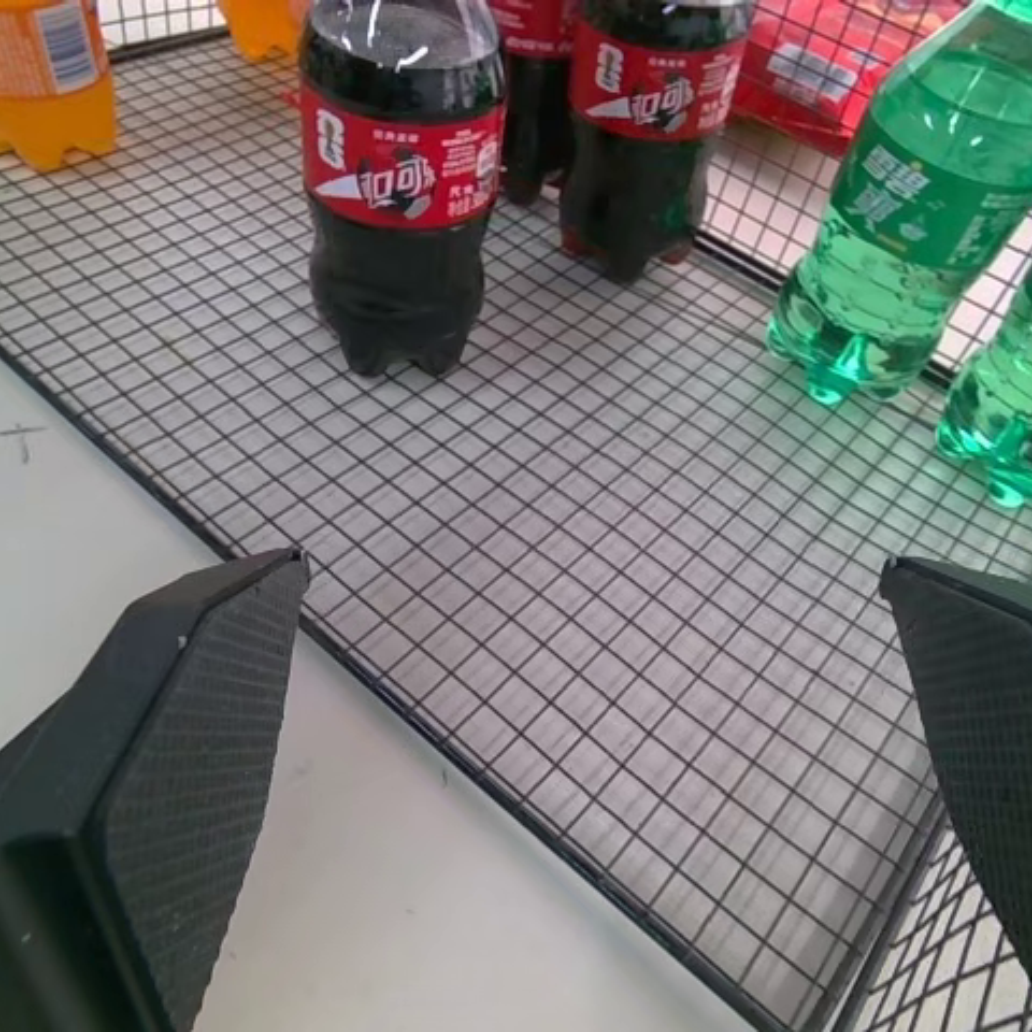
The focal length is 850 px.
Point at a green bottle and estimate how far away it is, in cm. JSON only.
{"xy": [959, 145], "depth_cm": 25.1}
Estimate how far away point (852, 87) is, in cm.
43.2
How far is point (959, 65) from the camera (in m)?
0.250
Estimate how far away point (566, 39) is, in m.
0.326
